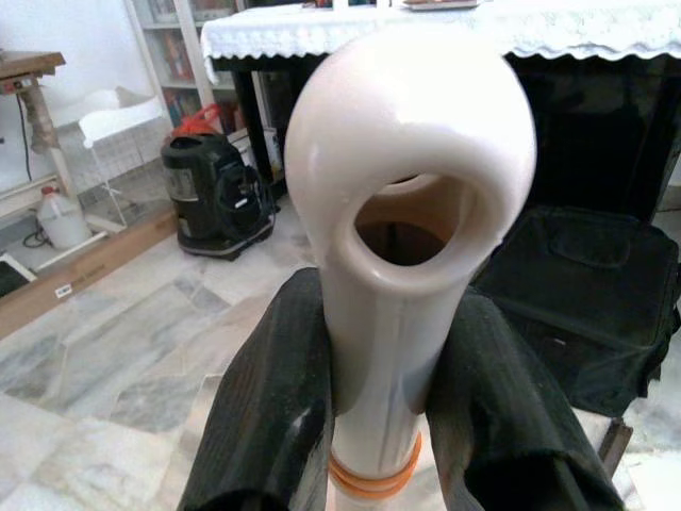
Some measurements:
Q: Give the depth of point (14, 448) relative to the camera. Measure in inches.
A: 38 inches from the camera.
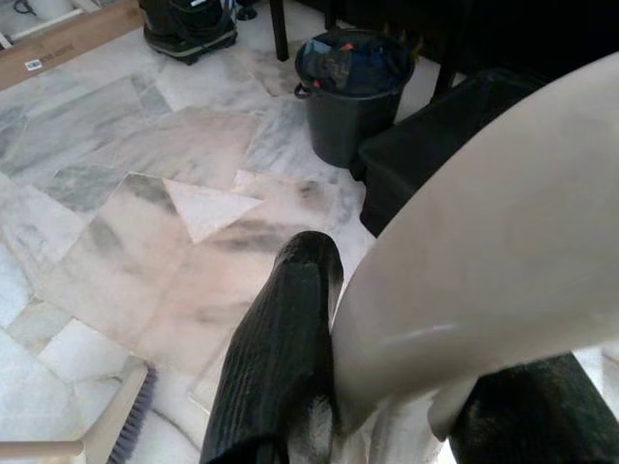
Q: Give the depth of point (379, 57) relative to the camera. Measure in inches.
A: 37 inches from the camera.
